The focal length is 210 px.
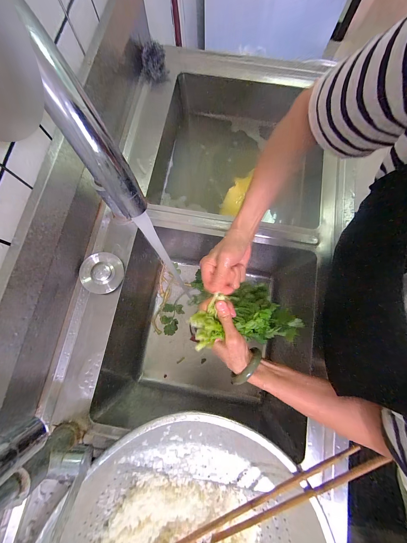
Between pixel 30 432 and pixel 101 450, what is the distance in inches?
13.21

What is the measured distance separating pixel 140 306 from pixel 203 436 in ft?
1.361

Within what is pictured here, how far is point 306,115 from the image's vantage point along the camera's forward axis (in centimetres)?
31.4

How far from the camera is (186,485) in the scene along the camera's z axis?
1.199 feet

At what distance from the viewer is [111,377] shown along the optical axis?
1.960 feet

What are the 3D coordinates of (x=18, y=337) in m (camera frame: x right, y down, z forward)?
(-0.280, 0.100, 0.318)

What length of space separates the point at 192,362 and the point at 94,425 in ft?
1.024

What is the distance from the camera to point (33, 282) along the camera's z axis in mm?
334

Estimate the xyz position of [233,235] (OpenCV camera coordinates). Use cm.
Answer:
(4.8, -5.7, 33.5)

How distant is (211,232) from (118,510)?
557 mm

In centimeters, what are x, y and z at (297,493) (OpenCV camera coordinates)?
(14.0, 33.3, 31.6)

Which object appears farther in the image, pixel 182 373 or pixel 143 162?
pixel 182 373

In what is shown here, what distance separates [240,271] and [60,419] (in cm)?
42.3

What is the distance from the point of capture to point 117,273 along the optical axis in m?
0.441

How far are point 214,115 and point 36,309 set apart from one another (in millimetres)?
716

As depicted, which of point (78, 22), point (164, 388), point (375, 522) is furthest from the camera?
point (375, 522)

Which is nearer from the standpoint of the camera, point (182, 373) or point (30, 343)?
point (30, 343)

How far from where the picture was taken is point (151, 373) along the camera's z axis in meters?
0.631

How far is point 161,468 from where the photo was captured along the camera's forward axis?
37.1cm

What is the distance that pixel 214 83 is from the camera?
22.90 inches

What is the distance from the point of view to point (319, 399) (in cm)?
30.3

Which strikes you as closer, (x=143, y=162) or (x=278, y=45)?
(x=143, y=162)

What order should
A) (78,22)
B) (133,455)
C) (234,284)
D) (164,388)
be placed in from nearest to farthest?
(234,284) → (133,455) → (78,22) → (164,388)
